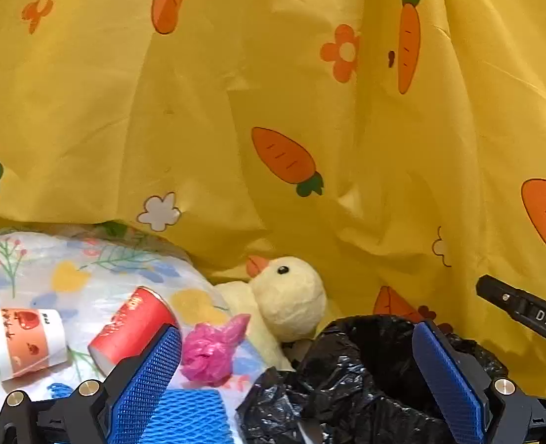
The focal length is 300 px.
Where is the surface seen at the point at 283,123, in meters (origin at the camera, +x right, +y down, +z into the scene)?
(0.015, -0.164, 0.486)

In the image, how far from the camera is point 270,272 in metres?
0.483

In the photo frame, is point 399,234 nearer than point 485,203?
No

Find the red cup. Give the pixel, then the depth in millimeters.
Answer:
(131, 330), 239 millimeters

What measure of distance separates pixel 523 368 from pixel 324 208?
0.441m

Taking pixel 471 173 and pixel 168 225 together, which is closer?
pixel 471 173

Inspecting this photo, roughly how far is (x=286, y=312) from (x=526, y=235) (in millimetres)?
358

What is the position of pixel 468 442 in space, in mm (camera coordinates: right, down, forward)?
(53, 60, 52)

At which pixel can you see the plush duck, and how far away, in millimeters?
(286, 298), 445 millimeters

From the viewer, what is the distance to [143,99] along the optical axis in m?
0.318

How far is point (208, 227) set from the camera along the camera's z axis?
497 mm

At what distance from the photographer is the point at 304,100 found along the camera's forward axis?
43.8 centimetres

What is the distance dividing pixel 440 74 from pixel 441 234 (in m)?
0.232

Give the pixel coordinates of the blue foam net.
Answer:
(183, 429)

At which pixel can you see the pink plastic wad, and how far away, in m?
(212, 350), 0.265 m

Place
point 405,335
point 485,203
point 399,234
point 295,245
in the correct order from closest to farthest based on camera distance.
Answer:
point 485,203 < point 405,335 < point 399,234 < point 295,245

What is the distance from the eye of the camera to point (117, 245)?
0.425 m

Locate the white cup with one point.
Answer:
(27,342)

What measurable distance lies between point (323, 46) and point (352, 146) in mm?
165

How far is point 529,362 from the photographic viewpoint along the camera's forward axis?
277mm

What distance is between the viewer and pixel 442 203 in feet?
1.209

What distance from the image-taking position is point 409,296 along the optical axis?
0.481 metres

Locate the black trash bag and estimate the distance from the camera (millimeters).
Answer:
(351, 404), 210 millimeters
